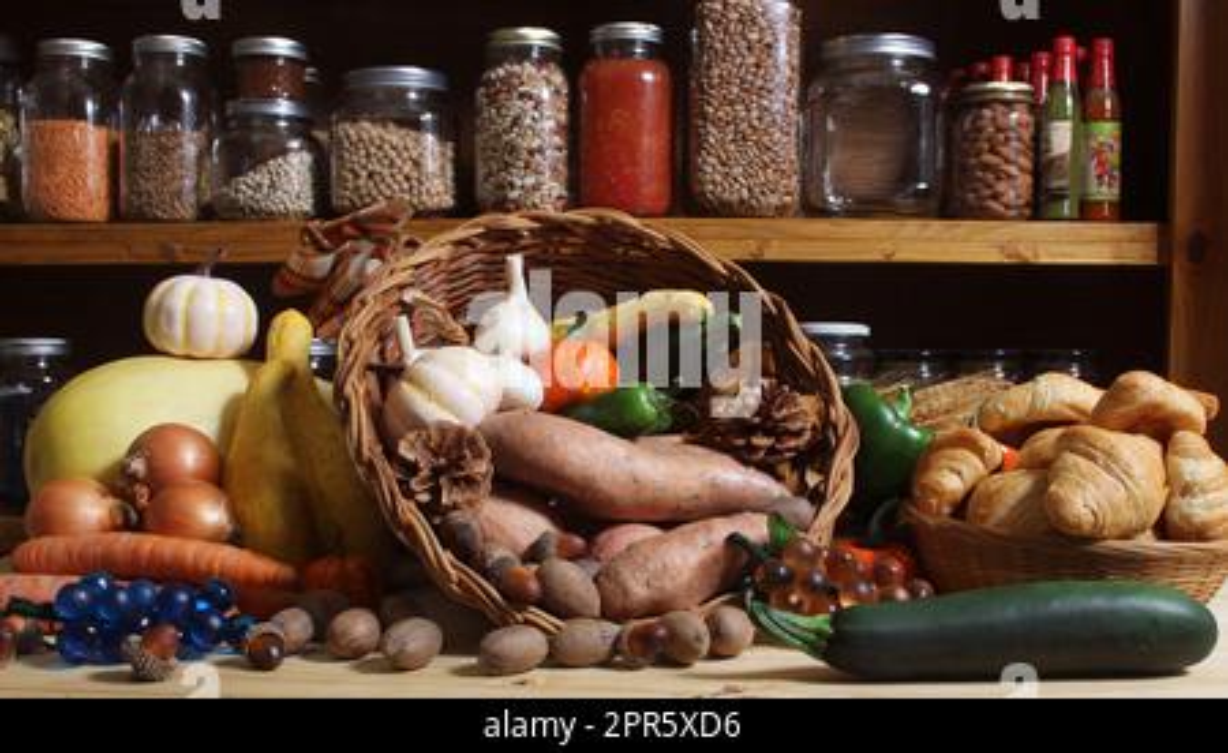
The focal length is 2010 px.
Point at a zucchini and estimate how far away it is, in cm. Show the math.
Position in the image: (1011, 631)
Opposite edges: (770, 631), (1218, 631)
Apparent size = 1218 - 770 = 448 px
True size ≈ 24.4 cm
Distance = focal length × true size / apparent size = 2010 × 24.4 / 448 = 109.5 cm
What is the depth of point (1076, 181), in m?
1.720
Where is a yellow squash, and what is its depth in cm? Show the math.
Position in the image: (326, 454)
Opposite edges: (276, 320), (377, 563)
Apparent size = √((377 - 276)² + (563 - 320)²) = 263 px
True size ≈ 16.8 cm
Distance = focal length × true size / apparent size = 2010 × 16.8 / 263 = 128.4 cm
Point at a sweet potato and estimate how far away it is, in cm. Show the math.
Position in the image: (623, 473)
Opposite edges: (481, 432), (787, 495)
Apparent size = √((787 - 481)² + (495 - 432)²) = 312 px
True size ≈ 18.9 cm
Distance = focal length × true size / apparent size = 2010 × 18.9 / 312 = 121.8 cm
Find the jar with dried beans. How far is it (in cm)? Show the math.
Position in the image: (165, 132)
Opposite edges: (159, 219), (173, 36)
Apparent size = √((173 - 159)² + (219 - 36)²) = 184 px
True size ≈ 15.9 cm
Distance = focal length × true size / apparent size = 2010 × 15.9 / 184 = 173.7 cm
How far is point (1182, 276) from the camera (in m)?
1.715
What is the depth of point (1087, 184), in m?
1.718
